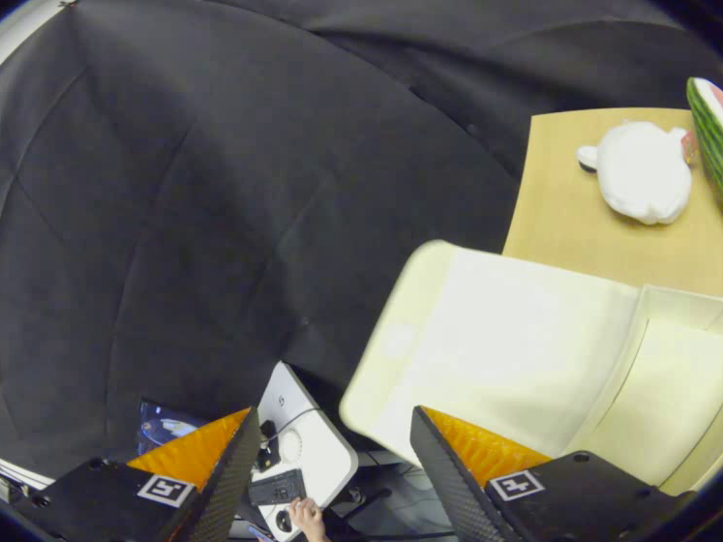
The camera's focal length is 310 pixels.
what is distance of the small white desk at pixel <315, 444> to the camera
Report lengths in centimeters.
Depth: 72.1 centimeters.
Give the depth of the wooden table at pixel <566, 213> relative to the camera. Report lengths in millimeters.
Estimated at 442 millimeters.
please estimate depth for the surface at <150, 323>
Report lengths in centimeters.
Looks like 66.6 centimeters.
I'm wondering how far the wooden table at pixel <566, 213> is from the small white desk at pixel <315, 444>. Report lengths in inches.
Around 33.8 inches.
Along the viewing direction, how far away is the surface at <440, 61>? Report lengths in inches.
I'd say 21.7 inches.
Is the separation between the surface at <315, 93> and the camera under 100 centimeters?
yes
